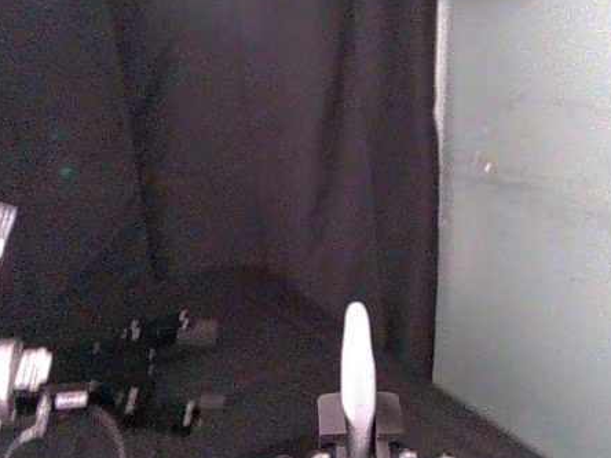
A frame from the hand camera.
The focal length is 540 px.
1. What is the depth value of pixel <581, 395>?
About 787 mm.
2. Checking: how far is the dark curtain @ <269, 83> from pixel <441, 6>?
About 307 mm.
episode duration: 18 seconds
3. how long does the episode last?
the episode lasts 18 seconds.
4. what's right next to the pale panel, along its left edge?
dark hanging fabric
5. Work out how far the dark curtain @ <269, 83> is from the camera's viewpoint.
About 874 mm.
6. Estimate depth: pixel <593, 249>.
About 729 mm.
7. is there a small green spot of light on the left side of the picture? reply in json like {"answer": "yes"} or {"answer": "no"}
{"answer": "yes"}
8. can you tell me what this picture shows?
a dim space with dark fabric hanging behind, a pale panel on the right, a black robot arm or gripper at the lower left and a white elongated object at the bottom.
